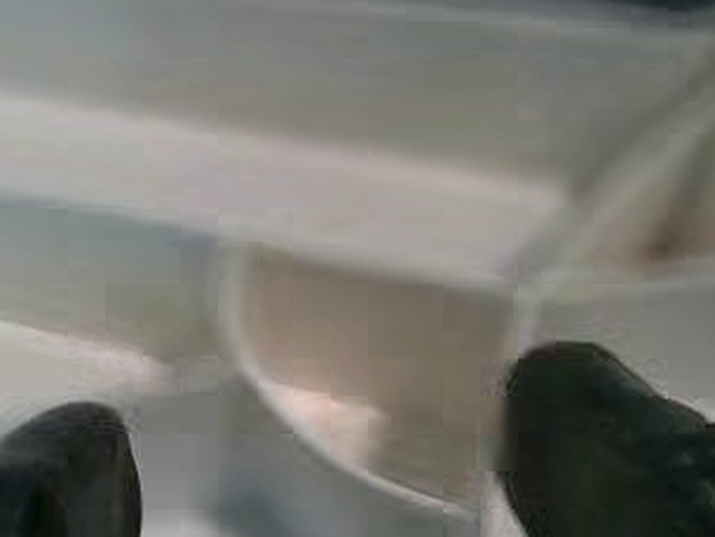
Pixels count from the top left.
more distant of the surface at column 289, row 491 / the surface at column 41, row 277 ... The surface at column 41, row 277.
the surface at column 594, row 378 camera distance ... 95 millimetres.
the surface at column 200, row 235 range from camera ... 138 millimetres.
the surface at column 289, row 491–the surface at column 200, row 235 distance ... 40 millimetres.
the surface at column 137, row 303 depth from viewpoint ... 139 millimetres.
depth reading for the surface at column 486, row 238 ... 140 millimetres.
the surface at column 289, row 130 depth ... 153 millimetres.
